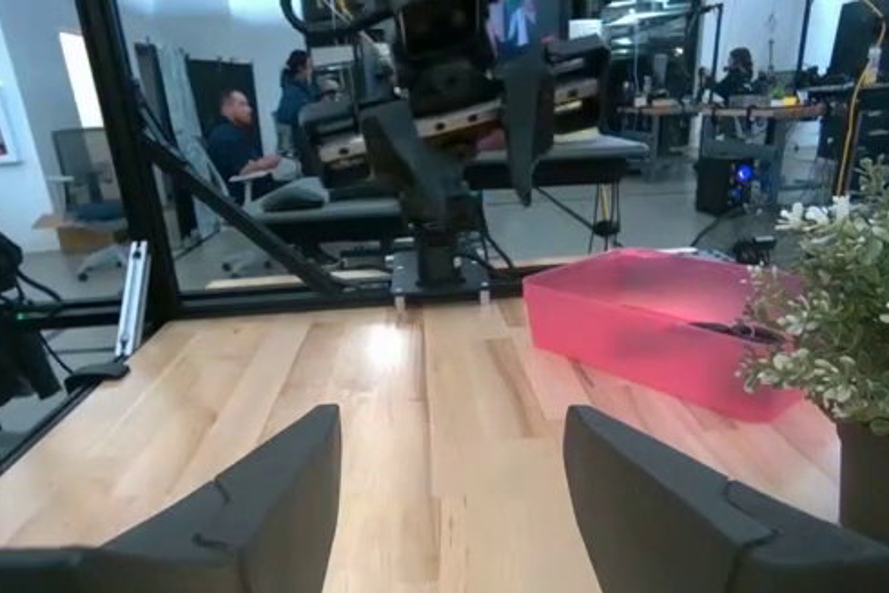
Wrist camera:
[INFO] the pink bin at (681, 356) approach depth from fingertips: 33.5 cm
[INFO] the small potted plant at (882, 320) fingertip range: 21.8 cm
